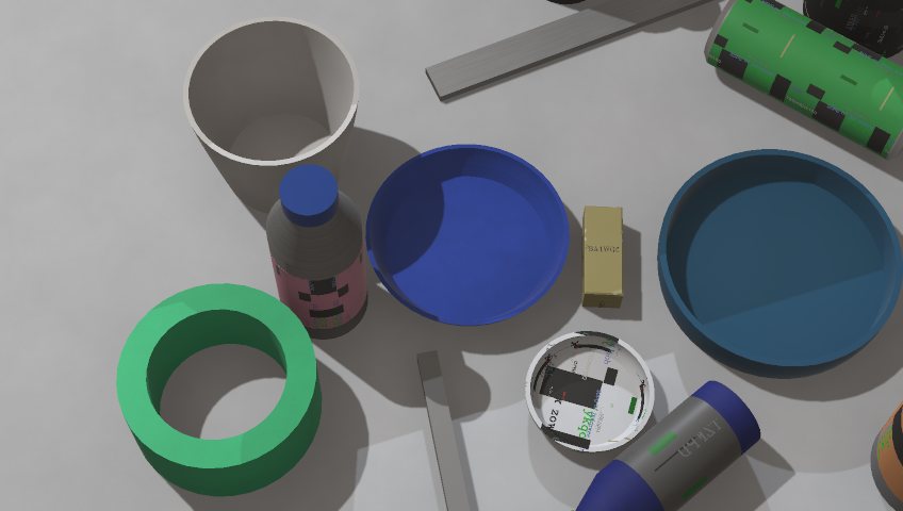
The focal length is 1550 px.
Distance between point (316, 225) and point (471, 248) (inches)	6
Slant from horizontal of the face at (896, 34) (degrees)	90
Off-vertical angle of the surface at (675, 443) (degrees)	81
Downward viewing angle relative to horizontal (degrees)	63
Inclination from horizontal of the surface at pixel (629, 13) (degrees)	0
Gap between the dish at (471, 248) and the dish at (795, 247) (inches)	2
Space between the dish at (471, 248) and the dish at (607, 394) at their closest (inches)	1
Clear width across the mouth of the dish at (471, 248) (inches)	4
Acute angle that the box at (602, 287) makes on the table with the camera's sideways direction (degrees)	88
